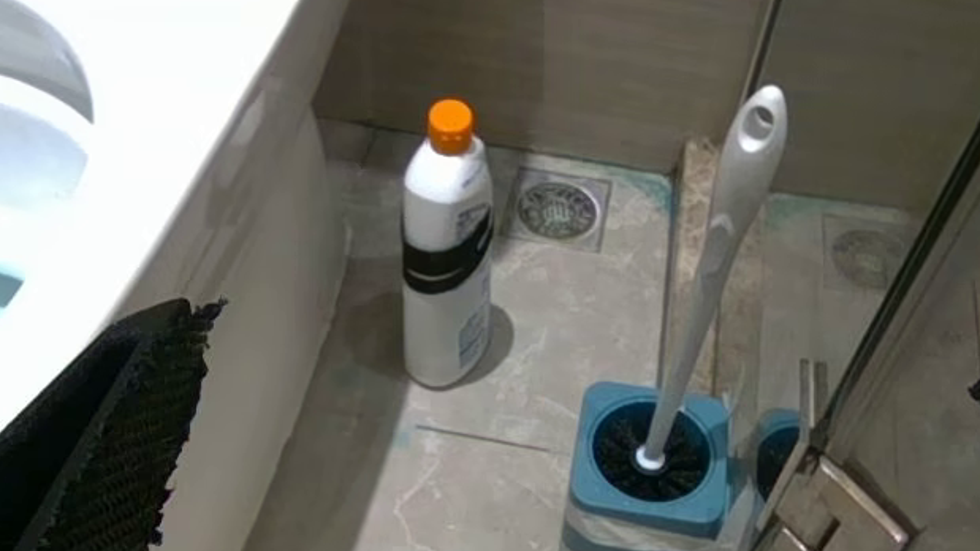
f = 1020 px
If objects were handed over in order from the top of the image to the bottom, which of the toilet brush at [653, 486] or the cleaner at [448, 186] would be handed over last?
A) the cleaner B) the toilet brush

B

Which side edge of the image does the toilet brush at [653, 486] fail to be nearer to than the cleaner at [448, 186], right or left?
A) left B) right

A

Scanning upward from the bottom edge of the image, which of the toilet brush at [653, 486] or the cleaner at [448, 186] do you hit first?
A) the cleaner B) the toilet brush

B

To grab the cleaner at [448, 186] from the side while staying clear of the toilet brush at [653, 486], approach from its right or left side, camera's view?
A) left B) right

A

